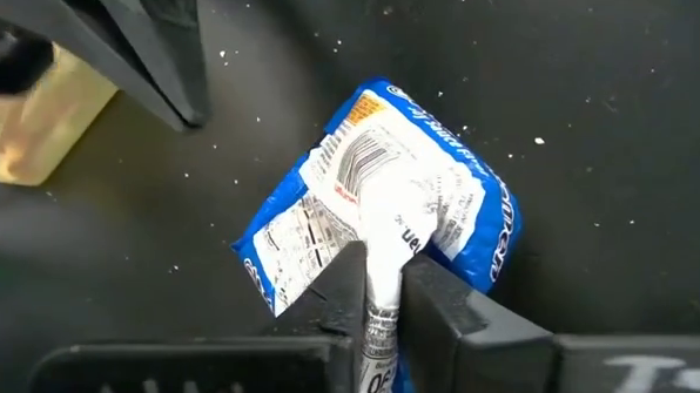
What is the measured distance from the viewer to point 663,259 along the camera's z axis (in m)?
0.12

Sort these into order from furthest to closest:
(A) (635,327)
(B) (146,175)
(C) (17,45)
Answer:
(B) (146,175) → (C) (17,45) → (A) (635,327)

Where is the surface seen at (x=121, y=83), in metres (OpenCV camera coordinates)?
(-0.078, -0.039, 0.129)

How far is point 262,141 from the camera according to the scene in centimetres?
22.1

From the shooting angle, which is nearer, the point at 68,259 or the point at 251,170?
the point at 251,170

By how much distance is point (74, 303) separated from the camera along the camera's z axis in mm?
263

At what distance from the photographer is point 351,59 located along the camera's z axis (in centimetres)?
20.7

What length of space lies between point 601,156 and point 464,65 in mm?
70

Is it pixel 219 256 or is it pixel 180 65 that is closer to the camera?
pixel 180 65

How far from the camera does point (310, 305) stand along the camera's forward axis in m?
0.07

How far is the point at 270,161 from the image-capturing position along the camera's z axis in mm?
214

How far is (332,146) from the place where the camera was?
141mm

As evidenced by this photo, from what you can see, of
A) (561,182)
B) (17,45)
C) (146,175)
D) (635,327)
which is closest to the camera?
(635,327)

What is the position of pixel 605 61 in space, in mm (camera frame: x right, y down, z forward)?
(99, -52, 147)

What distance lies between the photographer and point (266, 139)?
0.723ft

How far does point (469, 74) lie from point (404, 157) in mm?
78

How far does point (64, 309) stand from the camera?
0.875 ft

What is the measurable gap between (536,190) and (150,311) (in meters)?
0.22

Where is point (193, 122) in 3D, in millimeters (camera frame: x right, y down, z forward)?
(-55, -26, 134)

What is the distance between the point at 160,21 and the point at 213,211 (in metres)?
0.12

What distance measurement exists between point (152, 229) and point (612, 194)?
0.25 m

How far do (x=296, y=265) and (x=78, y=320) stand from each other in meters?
0.21

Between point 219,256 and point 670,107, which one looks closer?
point 670,107
